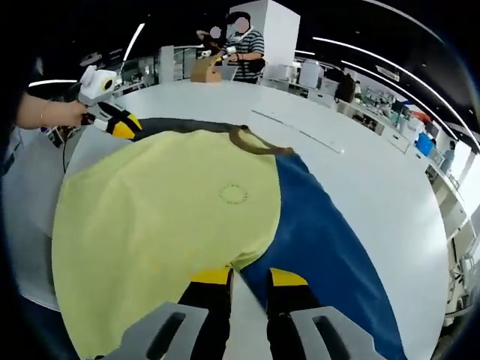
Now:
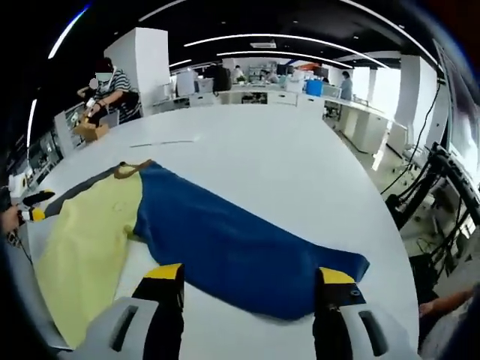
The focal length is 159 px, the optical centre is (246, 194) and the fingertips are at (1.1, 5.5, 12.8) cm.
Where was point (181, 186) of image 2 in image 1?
[333, 216]
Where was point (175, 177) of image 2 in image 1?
[328, 200]
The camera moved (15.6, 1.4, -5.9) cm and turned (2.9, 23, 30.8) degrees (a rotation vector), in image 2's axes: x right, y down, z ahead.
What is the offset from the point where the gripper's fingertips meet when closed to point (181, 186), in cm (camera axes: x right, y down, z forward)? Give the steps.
Same point in image 1: (333, 216)
Lens distortion: too large to triangulate
Depth ~ 26.4 cm
Right of the camera ~ -11.4 cm
Down from the camera ~ -1.4 cm
From the fingertips = (right, down, depth) - fingertips = (-11.4, -1.4, 26.4) - (1.1, 5.5, 12.8) = (-12.5, -6.9, 13.6) cm
Between the fingers? no
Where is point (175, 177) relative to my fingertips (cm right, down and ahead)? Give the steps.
Same point in image 1: (328, 200)
Lens distortion: too large to triangulate
Depth ~ 28.5 cm
Right of the camera ~ -13.6 cm
Down from the camera ~ -3.3 cm
From the fingertips = (right, down, depth) - fingertips = (-13.6, -3.3, 28.5) - (1.1, 5.5, 12.8) = (-14.7, -8.8, 15.7) cm
Between the fingers? no
